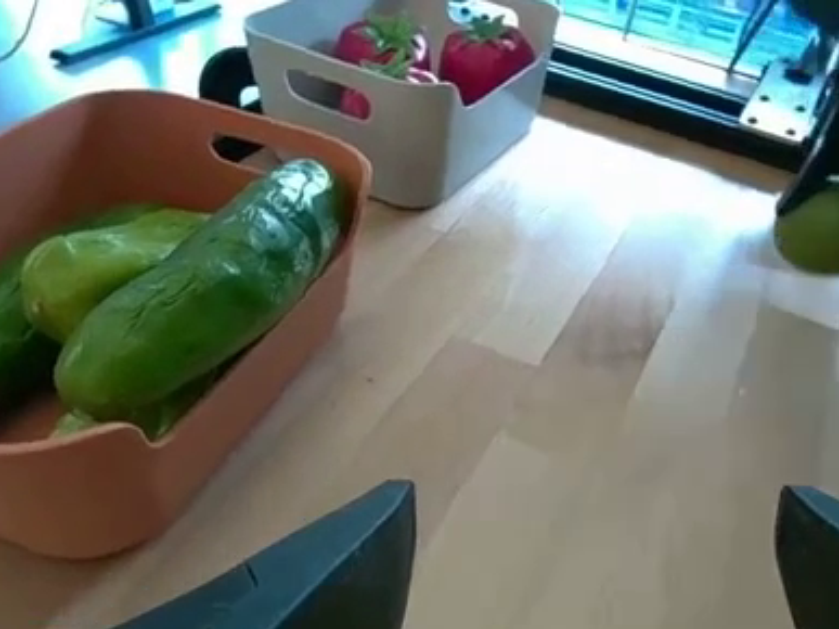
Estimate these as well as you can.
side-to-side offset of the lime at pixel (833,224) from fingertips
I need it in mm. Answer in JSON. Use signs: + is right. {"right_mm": 143}
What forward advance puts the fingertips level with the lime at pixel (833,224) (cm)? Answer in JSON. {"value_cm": 25.7}
